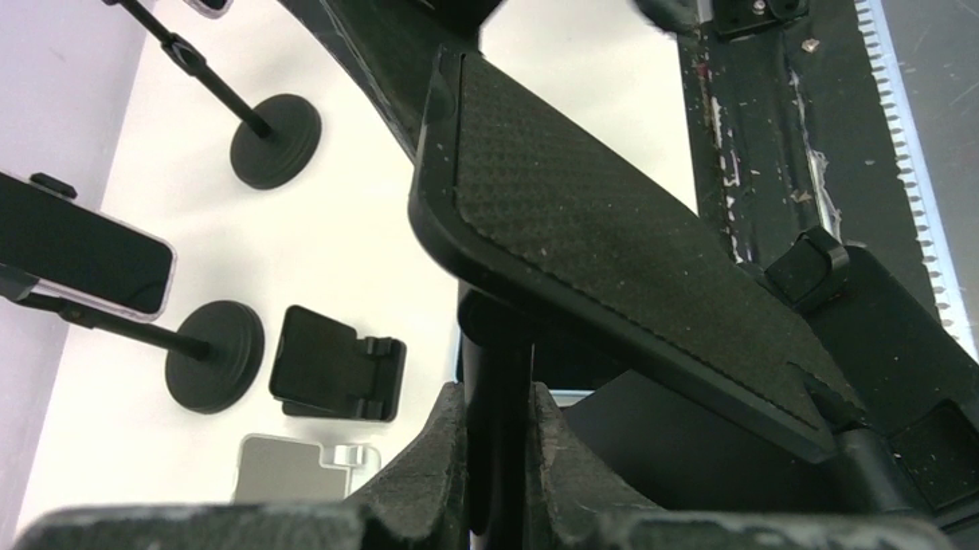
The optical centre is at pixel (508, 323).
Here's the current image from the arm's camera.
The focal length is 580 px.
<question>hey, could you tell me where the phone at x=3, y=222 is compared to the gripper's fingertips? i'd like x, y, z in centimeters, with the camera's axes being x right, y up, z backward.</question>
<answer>(-32.7, 8.5, -22.5)</answer>
